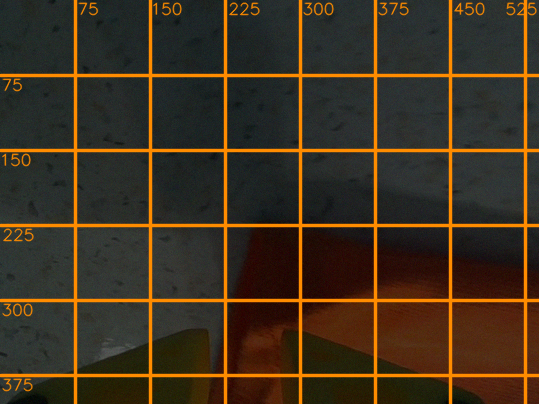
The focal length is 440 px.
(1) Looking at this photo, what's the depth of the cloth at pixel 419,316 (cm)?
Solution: 11.6 centimeters
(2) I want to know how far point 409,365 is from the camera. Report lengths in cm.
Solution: 12.6 centimeters
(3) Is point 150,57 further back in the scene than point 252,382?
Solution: No
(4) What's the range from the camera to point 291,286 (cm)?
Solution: 11.6 centimeters
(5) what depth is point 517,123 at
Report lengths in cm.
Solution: 11.2 centimeters
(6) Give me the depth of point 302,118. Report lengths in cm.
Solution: 10.8 centimeters
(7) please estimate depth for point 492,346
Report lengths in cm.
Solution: 12.4 centimeters
